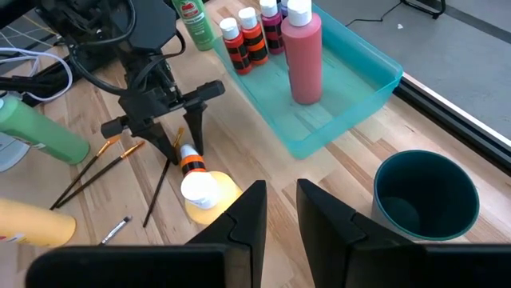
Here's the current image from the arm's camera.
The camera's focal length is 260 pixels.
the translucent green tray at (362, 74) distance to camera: 41.4cm
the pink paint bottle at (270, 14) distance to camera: 42.0cm
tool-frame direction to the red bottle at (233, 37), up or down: up
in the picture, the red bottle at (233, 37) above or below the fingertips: above
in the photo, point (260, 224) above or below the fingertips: below
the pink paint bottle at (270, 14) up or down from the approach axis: up
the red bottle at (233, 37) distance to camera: 41.3cm
